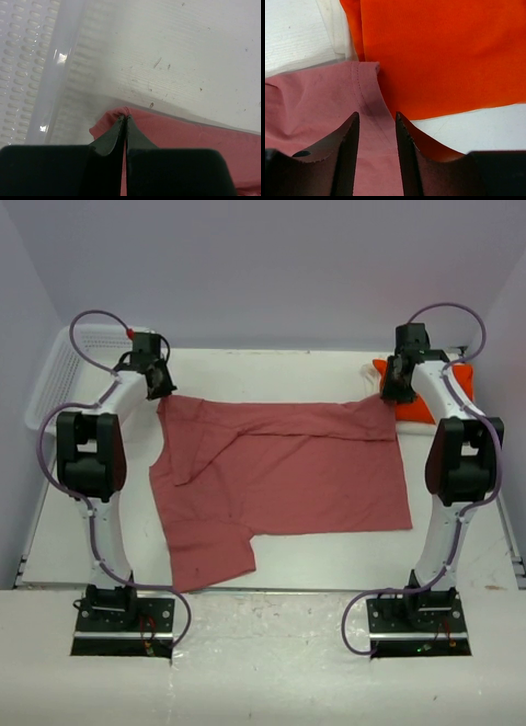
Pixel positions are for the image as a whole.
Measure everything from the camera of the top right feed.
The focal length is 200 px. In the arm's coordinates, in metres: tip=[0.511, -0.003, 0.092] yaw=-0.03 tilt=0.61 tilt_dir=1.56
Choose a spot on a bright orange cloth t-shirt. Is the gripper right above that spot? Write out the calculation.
Bright orange cloth t-shirt: pixel (440, 39)
Going straight down, the gripper lands at: (378, 105)
Offset right in the image ≈ 0.049 m
Offset up in the image ≈ 0.052 m
Image right, in the arm's axes = (cos(yaw), sin(yaw)) = (cos(-0.03), sin(-0.03)) = (1.000, -0.030)
Image up, in the arm's axes = (-sin(yaw), cos(yaw)) = (0.030, 1.000)
Move = offset right × image right + offset up × image up = 0.049 × (1.000, -0.030) + 0.052 × (0.030, 1.000) = (0.051, 0.051) m
Target = tip + move = (0.511, -0.003) + (0.051, 0.051) = (0.562, 0.048) m
Length of the move = √(0.051² + 0.051²) = 0.072 m
Lined up (within 0.02 m)? 0.072 ≥ 0.02, so no
